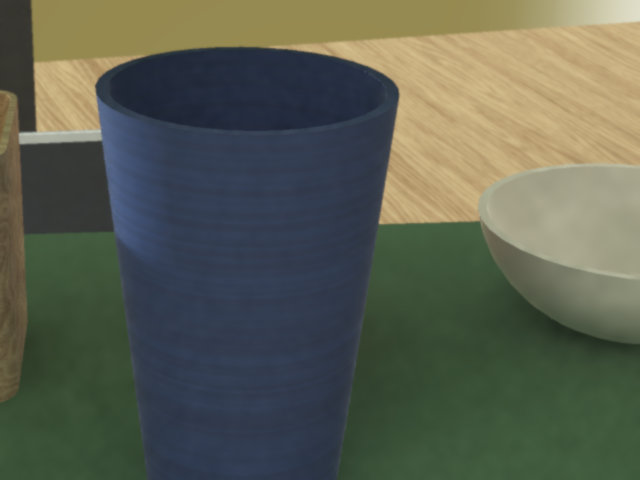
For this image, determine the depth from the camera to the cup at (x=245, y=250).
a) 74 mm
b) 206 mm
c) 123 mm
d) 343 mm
d
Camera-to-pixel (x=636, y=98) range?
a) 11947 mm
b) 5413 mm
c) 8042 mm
b
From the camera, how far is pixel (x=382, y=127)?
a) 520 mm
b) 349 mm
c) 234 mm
b
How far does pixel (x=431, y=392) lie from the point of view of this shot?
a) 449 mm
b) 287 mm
a
